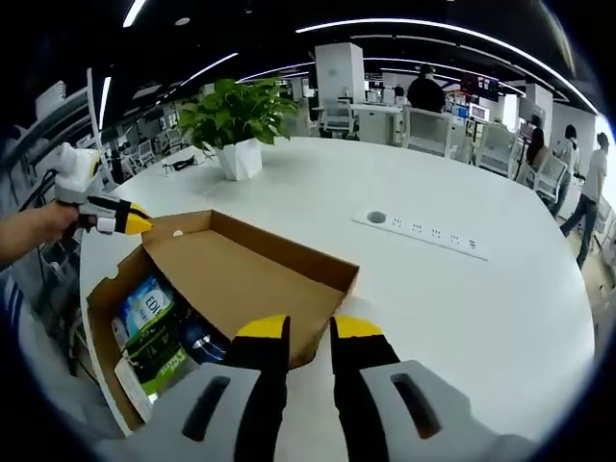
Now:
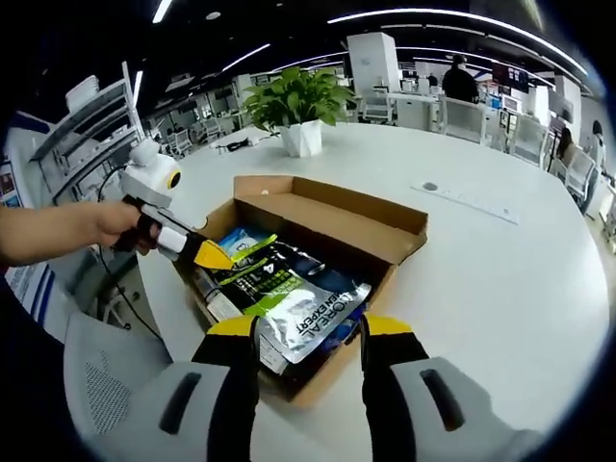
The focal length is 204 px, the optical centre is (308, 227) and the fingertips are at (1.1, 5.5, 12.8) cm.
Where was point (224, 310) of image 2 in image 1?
[127, 379]
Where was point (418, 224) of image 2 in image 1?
[347, 279]
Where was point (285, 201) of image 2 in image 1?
[199, 245]
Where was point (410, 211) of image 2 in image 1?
[339, 263]
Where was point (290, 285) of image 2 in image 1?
[176, 360]
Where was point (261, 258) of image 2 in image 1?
[161, 327]
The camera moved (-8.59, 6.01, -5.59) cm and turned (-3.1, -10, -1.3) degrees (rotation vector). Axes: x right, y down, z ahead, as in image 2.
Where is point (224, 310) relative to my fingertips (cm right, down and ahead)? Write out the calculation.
Same point in image 1: (127, 379)
Lens distortion: too large to triangulate
Estimated depth ≈ 20.0 cm
Right of the camera ≈ -9.4 cm
Down from the camera ≈ 9.2 cm
From the fingertips = (right, down, depth) - fingertips = (-9.4, 9.2, 20.0) - (1.1, 5.5, 12.8) = (-10.5, 3.7, 7.2) cm
Would the fingertips close on that exact spot? no
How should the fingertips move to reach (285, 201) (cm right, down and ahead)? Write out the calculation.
Same point in image 1: (199, 245)
Lens distortion: too large to triangulate
Estimated depth ≈ 36.8 cm
Right of the camera ≈ -4.3 cm
Down from the camera ≈ -4.8 cm
From the fingertips = (right, down, depth) - fingertips = (-4.3, -4.8, 36.8) - (1.1, 5.5, 12.8) = (-5.4, -10.3, 24.0) cm
Would the fingertips close on that exact spot? no
